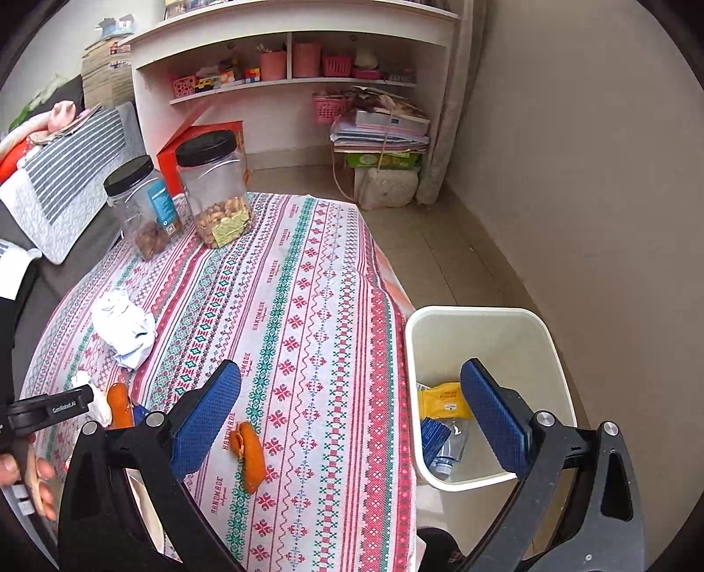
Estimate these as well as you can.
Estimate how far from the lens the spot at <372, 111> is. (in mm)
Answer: 731
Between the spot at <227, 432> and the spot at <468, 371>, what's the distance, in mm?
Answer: 239
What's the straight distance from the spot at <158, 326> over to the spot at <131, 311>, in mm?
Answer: 55
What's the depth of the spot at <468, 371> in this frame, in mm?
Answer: 97
